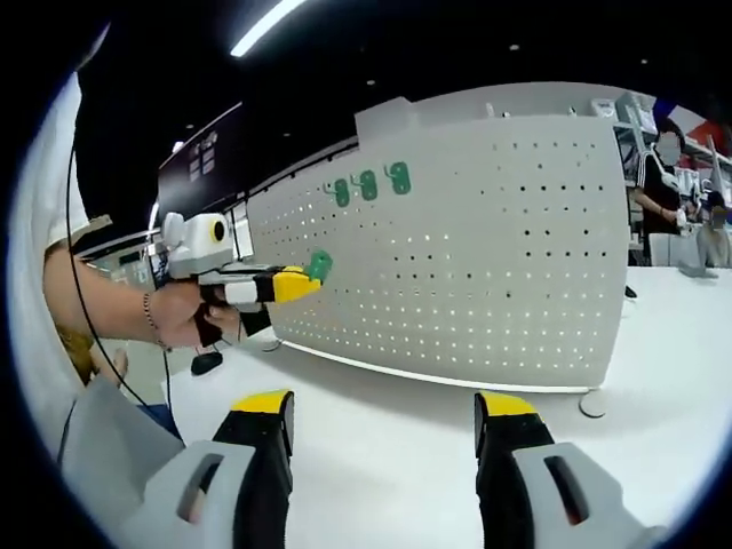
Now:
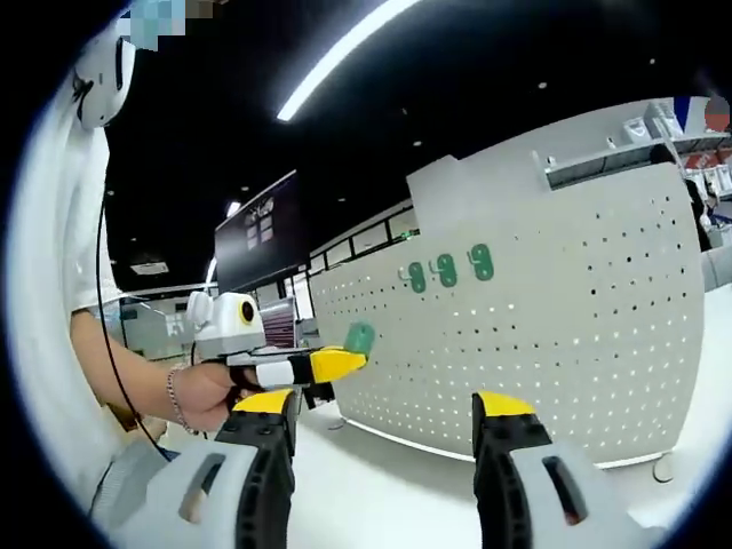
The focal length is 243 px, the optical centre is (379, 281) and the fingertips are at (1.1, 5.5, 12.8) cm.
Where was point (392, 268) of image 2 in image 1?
[320, 183]
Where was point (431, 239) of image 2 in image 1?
[357, 158]
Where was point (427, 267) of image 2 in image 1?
[350, 181]
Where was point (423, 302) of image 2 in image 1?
[348, 217]
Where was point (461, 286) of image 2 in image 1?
[380, 200]
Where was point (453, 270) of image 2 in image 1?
[374, 185]
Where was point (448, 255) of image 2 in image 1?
[370, 171]
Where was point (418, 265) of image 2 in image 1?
[343, 182]
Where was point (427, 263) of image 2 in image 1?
[349, 178]
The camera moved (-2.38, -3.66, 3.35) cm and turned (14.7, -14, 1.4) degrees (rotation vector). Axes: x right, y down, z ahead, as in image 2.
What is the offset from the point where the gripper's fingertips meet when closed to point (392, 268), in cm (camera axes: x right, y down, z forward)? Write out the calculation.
Same point in image 1: (320, 183)
Lens distortion: too large to triangulate
Depth ≈ 38.2 cm
Right of the camera = (x - centre x) · depth / focal length = (392 - 379) · 38.2 / 243 = 2.0 cm
Down from the camera = (y - centre y) · depth / focal length = (268 - 281) · 38.2 / 243 = -2.0 cm
From the fingertips = (right, down, depth) - fingertips = (2.0, -2.0, 38.2) - (1.1, 5.5, 12.8) = (0.9, -7.5, 25.4) cm
Between the fingers? no
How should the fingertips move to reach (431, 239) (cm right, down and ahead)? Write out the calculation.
Same point in image 1: (357, 158)
Lens distortion: too large to triangulate
Depth ≈ 32.6 cm
Right of the camera ≈ 7.1 cm
Down from the camera ≈ -5.8 cm
From the fingertips = (right, down, depth) - fingertips = (7.1, -5.8, 32.6) - (1.1, 5.5, 12.8) = (6.0, -11.3, 19.8) cm
Between the fingers? no
